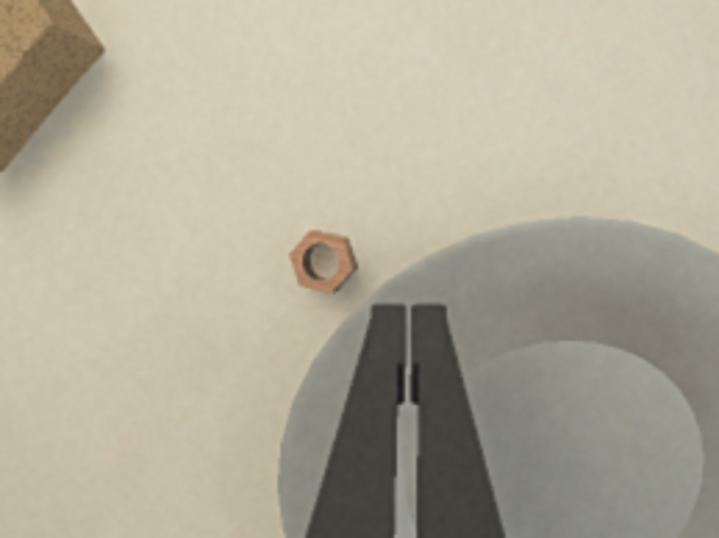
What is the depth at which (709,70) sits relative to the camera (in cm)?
15.1

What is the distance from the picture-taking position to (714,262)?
0.14 m

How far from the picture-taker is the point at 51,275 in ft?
0.65

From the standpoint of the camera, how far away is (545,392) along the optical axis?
6.43 inches

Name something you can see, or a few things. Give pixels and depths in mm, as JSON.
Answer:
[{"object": "nut", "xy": [306, 262], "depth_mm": 174}, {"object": "plate", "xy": [598, 439], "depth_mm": 161}, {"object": "box", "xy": [6, 73], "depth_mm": 162}]

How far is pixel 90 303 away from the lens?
0.20 meters

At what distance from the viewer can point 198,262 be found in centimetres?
18.6

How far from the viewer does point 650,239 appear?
0.14m
